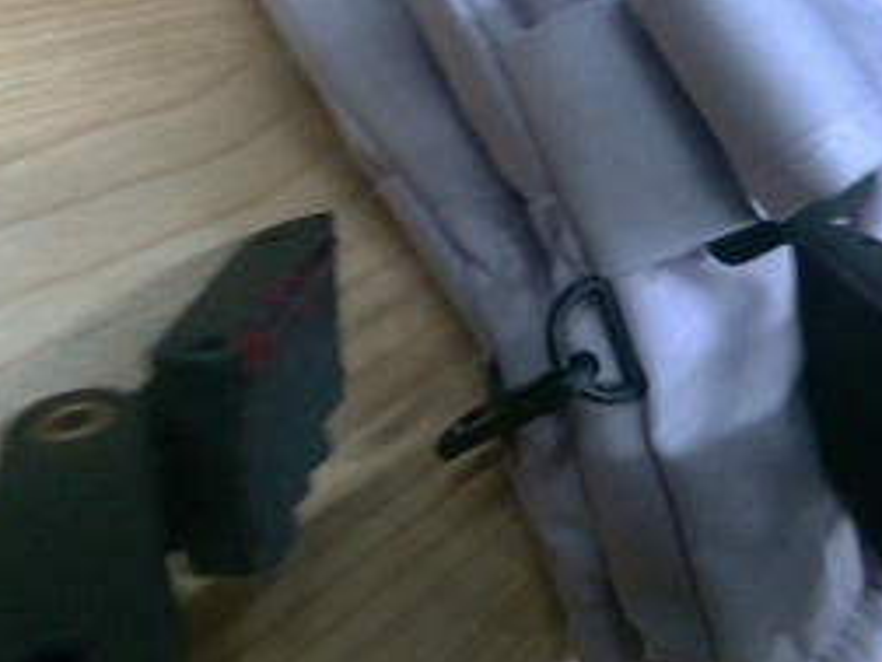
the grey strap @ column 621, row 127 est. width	0.016 m
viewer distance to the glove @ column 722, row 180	0.077 m
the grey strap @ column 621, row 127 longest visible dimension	0.029 m
